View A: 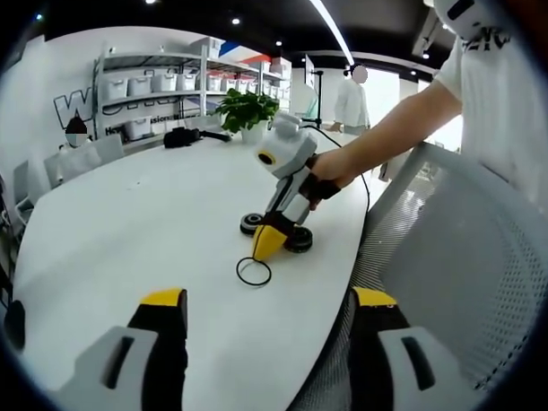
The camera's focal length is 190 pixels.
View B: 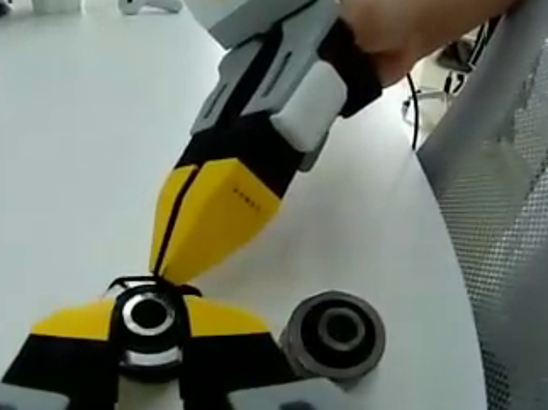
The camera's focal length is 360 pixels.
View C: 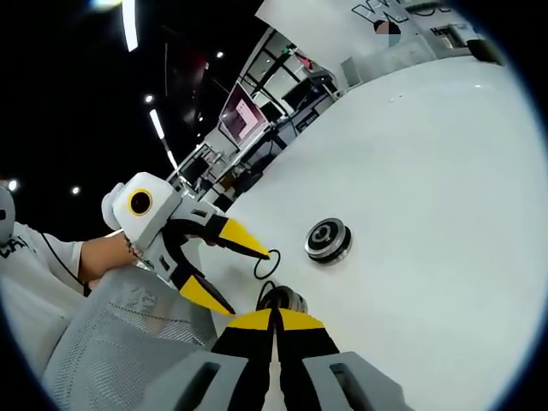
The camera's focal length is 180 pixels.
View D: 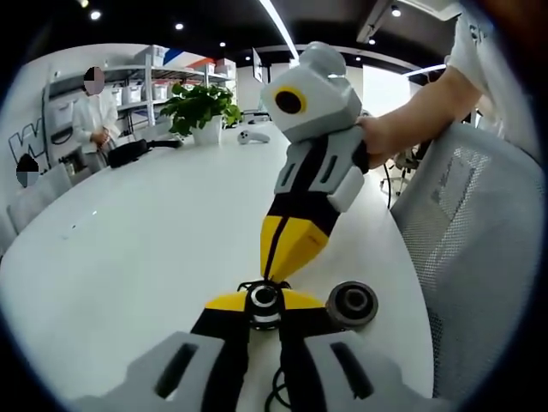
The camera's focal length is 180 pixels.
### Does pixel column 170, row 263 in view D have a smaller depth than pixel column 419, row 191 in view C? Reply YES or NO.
NO

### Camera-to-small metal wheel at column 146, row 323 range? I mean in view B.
0.127 m

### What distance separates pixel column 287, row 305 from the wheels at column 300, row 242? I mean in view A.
0.095 m

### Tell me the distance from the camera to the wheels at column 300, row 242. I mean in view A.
0.258 m

